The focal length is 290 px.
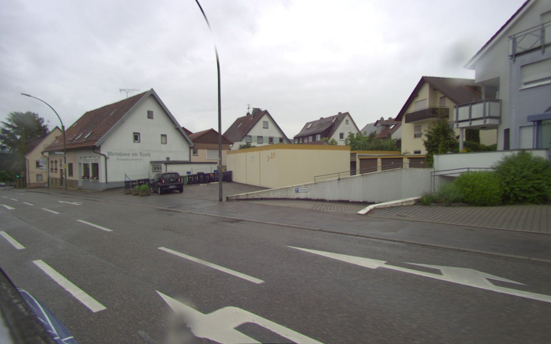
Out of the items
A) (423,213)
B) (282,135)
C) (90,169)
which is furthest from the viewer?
(282,135)

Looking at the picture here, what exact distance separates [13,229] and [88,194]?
18.8 meters

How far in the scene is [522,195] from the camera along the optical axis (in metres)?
10.8

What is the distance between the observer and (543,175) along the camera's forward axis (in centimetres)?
1056

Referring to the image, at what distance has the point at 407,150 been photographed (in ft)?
112

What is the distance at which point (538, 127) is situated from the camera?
462 inches

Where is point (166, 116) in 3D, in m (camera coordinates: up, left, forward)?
(6.08, 12.09, 32.98)

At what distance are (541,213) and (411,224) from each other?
13.9 feet

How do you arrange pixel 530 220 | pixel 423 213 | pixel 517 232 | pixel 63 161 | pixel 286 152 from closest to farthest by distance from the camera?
pixel 517 232 → pixel 530 220 → pixel 423 213 → pixel 286 152 → pixel 63 161

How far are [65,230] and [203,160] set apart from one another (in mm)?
28486

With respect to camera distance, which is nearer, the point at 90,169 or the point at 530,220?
the point at 530,220

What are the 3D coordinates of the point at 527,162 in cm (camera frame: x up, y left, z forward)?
(33, -987, 1104)

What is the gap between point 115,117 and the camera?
102ft

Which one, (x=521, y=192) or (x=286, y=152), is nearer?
(x=521, y=192)

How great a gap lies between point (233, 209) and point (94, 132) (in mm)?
27552

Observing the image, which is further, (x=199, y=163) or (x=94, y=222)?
(x=199, y=163)

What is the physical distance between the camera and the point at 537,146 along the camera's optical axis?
13.3m

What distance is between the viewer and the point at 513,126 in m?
14.2

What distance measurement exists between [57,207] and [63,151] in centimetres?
2674

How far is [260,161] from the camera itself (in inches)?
835

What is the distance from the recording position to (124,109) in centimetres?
3215

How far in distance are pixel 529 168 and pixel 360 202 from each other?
7.91m

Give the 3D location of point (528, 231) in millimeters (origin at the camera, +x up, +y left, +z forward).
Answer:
(-1308, -5701, 6337)
